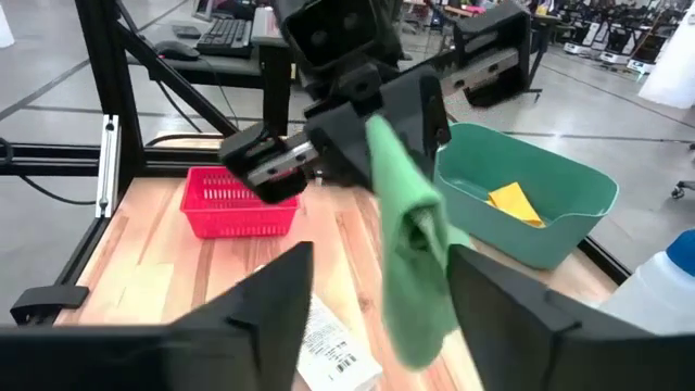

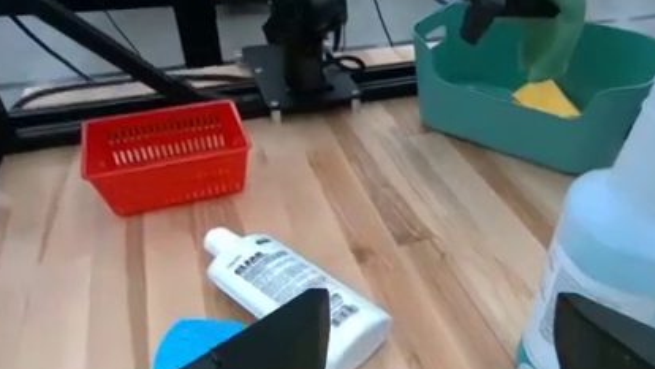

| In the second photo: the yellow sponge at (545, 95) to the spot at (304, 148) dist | 32 cm. |
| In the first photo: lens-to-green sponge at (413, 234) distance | 13 cm. |
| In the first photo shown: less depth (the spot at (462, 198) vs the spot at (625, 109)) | The spot at (462, 198). |
